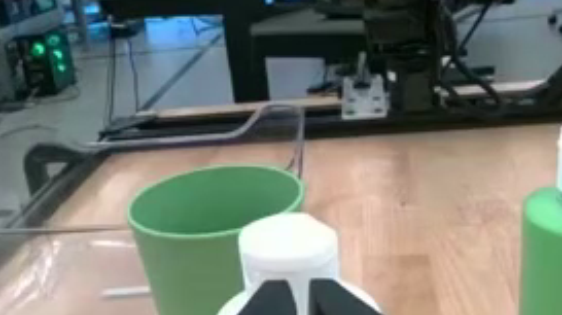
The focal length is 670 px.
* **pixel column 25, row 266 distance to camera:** 0.413 m.
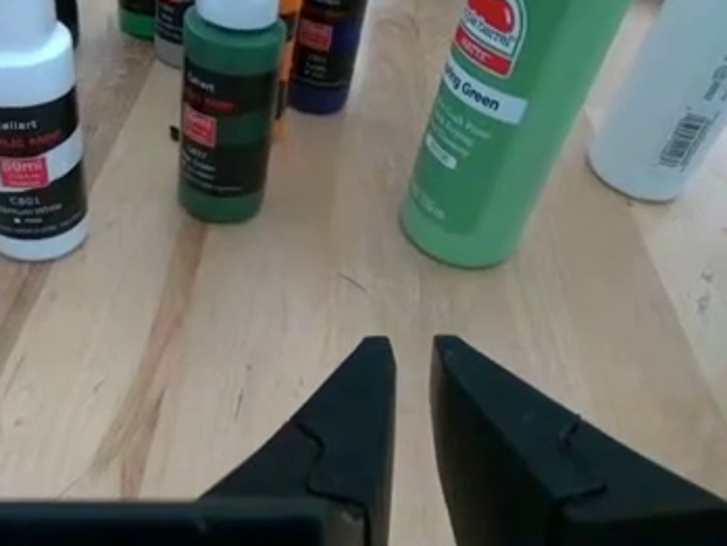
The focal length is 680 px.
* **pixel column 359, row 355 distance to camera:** 0.097 m.
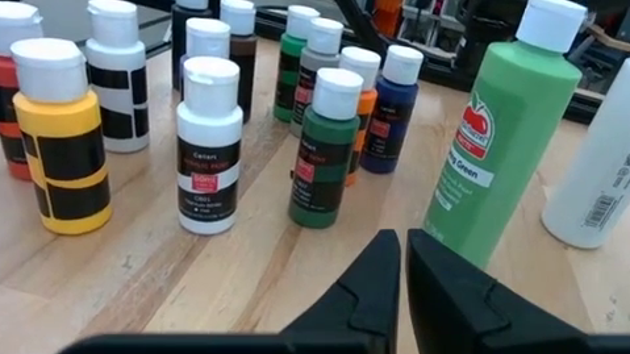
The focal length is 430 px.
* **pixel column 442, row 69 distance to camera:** 0.560 m.
